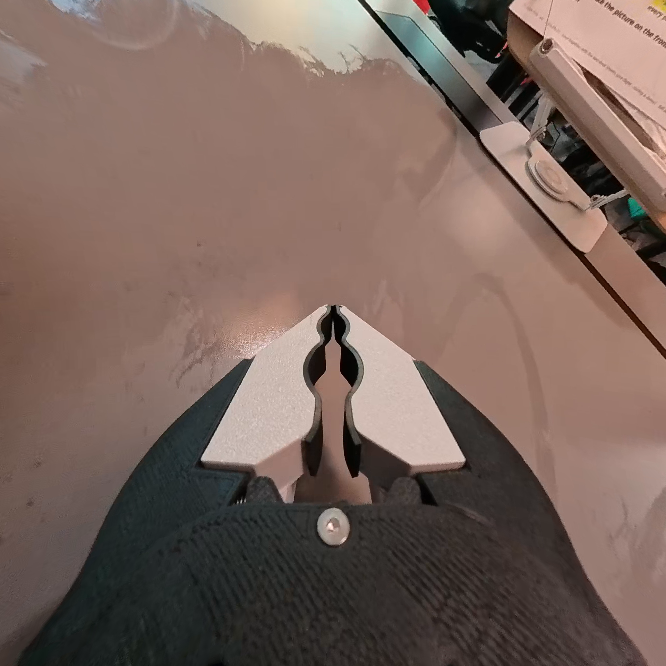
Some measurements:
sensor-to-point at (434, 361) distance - 21.7 centimetres.
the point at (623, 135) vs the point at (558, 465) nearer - The point at (558, 465).
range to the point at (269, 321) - 17.9 centimetres.
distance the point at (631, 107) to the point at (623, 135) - 3.2 centimetres.
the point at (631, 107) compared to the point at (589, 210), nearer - The point at (631, 107).
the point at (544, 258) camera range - 34.0 centimetres.
